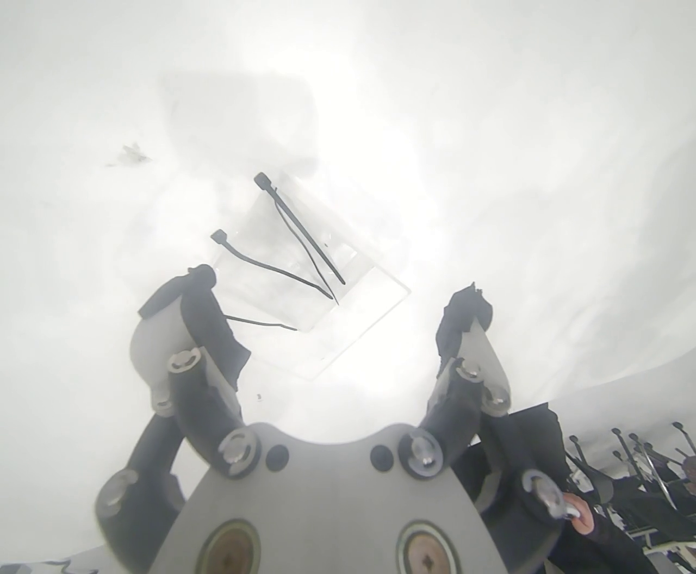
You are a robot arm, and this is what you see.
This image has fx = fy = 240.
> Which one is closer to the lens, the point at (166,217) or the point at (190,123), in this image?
the point at (190,123)
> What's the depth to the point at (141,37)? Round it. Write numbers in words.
ten centimetres
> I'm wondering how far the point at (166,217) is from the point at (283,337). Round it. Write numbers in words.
eleven centimetres
